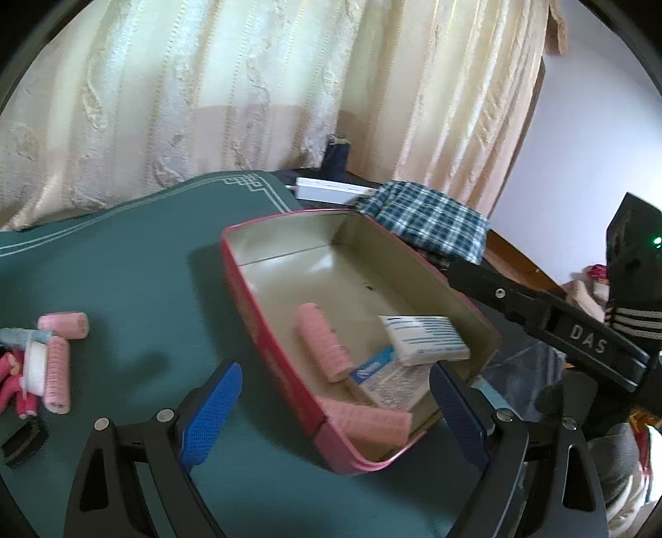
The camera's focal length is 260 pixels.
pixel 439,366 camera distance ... 9.8 centimeters.
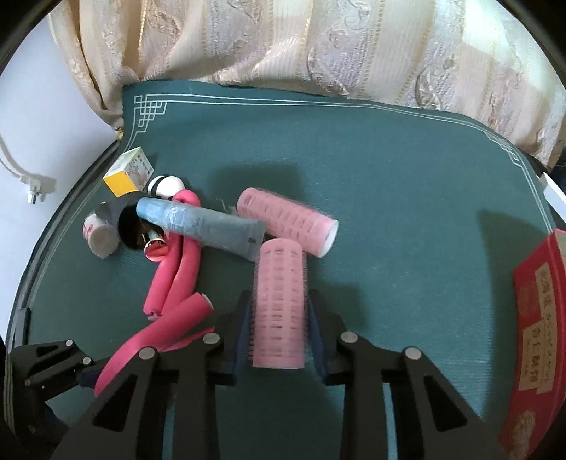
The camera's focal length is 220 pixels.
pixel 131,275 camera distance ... 16.1 centimeters.
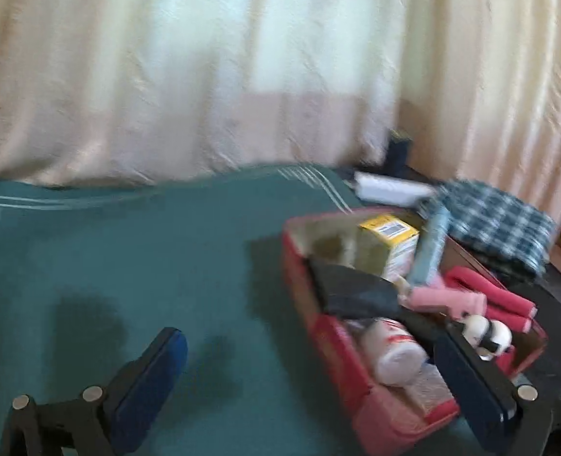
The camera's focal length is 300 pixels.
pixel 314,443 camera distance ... 17.1 centimeters.
